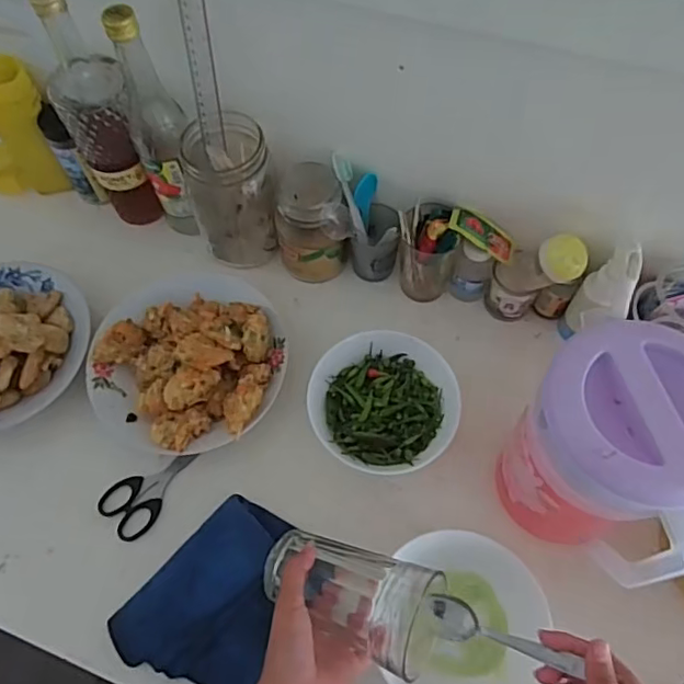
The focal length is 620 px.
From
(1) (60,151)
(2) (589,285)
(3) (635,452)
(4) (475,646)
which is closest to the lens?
(3) (635,452)

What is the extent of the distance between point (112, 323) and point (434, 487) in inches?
14.61

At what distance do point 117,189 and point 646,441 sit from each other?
0.586 m

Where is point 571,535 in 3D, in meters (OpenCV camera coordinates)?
(0.210, 0.177, 0.575)

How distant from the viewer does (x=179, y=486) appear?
2.006 feet

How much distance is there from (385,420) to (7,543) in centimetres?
38.6

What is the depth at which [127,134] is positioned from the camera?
2.033 feet

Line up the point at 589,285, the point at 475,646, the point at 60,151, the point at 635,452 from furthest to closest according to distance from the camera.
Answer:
1. the point at 60,151
2. the point at 589,285
3. the point at 475,646
4. the point at 635,452

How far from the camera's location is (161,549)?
0.589m

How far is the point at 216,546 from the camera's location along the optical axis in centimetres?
57.5

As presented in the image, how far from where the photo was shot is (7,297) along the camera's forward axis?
66.5 cm

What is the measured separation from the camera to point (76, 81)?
0.597 meters

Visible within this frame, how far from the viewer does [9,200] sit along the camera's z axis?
76.2 centimetres

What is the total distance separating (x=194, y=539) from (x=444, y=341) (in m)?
0.333

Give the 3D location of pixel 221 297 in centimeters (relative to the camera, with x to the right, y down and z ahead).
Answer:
(-13.5, -5.0, 68.7)

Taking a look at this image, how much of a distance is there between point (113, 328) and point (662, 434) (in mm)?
511

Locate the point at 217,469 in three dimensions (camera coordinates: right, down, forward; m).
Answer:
(-0.124, 0.127, 0.612)

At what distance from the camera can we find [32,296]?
0.673m

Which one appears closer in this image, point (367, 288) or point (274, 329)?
point (274, 329)

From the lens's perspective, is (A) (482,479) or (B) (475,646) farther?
(A) (482,479)

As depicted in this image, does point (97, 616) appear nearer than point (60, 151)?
Yes

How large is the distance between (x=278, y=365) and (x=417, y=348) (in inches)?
5.63

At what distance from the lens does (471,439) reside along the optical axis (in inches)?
25.72
